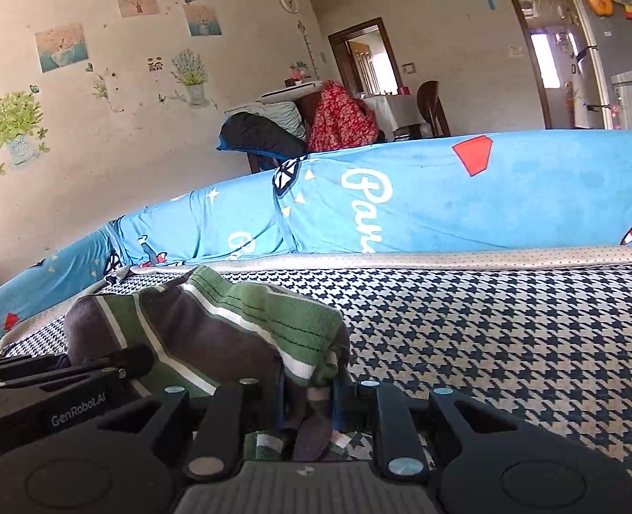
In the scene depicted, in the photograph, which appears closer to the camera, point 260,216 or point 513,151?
point 513,151

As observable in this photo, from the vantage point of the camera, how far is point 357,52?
4.067 m

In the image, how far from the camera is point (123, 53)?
5.392ft

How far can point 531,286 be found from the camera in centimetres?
35.1

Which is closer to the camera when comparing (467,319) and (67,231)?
(467,319)

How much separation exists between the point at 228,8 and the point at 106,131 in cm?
162.0

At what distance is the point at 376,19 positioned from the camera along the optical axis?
3.640m

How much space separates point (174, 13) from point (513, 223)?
267.5cm

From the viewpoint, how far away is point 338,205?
567 mm

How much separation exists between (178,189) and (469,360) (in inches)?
82.47

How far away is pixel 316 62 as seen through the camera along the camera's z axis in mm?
3297

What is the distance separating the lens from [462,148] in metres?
0.452

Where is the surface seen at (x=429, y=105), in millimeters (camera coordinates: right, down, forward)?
(833, -1124, 2232)

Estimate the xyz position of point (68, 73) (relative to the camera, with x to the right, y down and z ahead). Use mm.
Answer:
(-1413, -1118, 1367)

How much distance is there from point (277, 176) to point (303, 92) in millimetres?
1452

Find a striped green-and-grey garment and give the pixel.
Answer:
(211, 325)

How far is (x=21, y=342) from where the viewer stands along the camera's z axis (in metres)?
0.648
